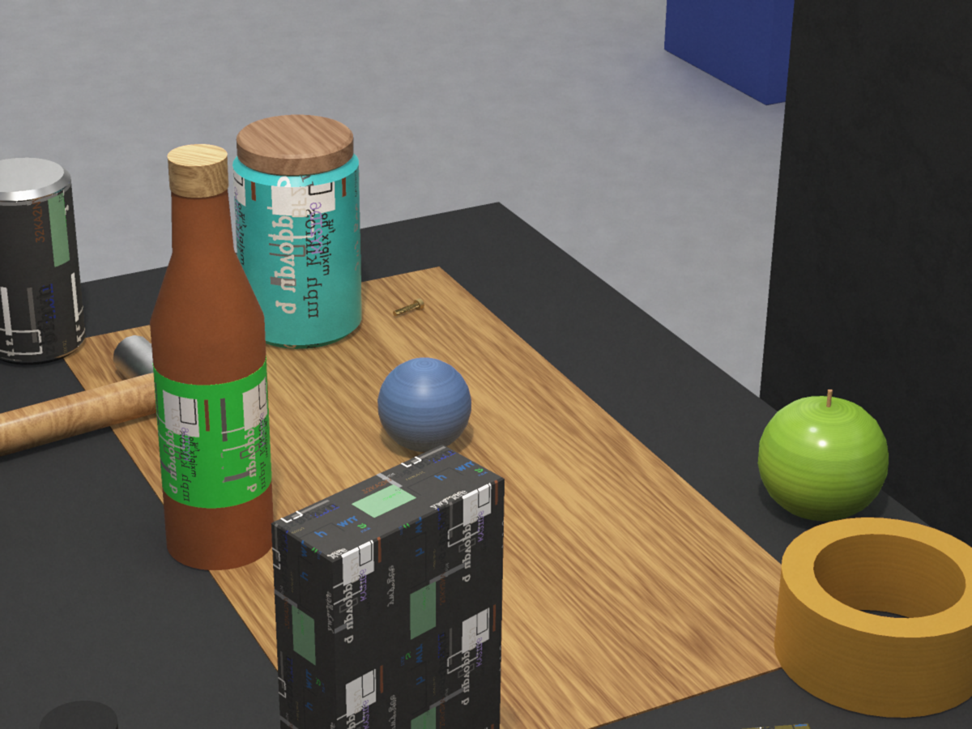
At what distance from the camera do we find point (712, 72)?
4.445 m

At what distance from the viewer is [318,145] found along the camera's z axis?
1255mm

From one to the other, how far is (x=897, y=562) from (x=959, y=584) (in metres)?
0.041

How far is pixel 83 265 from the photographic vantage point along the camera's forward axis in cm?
351.5

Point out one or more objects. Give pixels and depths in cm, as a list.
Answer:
- hammer (87, 404): 118.8 cm
- bolt (415, 305): 135.6 cm

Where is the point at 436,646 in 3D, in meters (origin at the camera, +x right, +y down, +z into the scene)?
(-0.021, 0.120, 0.834)

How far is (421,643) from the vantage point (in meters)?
0.827

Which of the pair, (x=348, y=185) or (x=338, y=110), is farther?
(x=338, y=110)

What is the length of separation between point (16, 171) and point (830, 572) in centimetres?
58.1

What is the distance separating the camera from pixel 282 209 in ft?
4.110

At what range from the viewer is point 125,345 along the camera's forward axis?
49.35 inches

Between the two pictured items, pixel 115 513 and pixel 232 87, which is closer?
pixel 115 513

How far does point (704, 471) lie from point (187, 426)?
323 millimetres

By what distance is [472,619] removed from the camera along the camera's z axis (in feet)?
2.774

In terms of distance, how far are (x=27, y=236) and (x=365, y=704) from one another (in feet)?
1.746

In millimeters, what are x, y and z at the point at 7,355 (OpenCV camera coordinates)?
(-311, -6, 1275)

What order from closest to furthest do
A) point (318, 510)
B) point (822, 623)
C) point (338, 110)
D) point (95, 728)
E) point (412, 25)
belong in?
point (318, 510)
point (95, 728)
point (822, 623)
point (338, 110)
point (412, 25)

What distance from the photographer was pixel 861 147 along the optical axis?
61.56 inches
